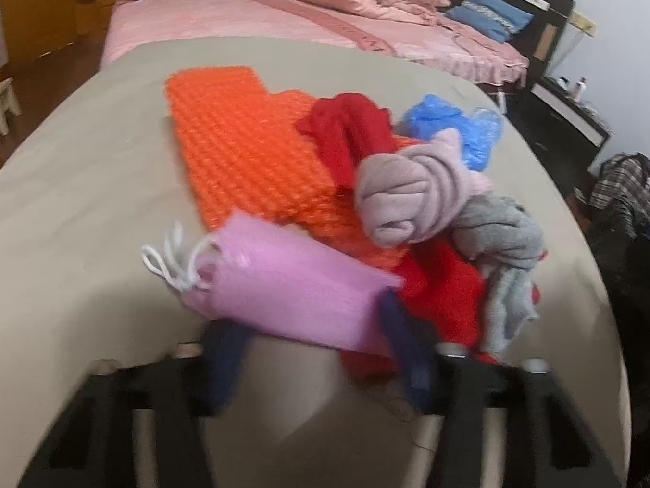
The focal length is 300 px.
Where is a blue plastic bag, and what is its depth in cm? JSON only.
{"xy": [434, 114], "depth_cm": 20.4}
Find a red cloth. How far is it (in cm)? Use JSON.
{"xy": [348, 127], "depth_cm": 17.5}
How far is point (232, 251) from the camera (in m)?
0.10
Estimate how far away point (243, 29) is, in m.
0.59
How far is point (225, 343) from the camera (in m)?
0.08
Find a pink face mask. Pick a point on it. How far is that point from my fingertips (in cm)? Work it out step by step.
Where the fingertips would meet: at (317, 294), depth: about 13.1 cm
Pink face mask: at (255, 272), depth: about 10.2 cm
Ahead = object depth - fingertip depth = 10.2 - 13.1 = -2.9 cm
Right of the fingertips: about -2.2 cm
Down from the fingertips: about -1.5 cm
Total distance = sqrt(ahead^2 + right^2 + down^2) = sqrt((-2.9)^2 + (-2.2)^2 + (-1.5)^2) = 3.9 cm
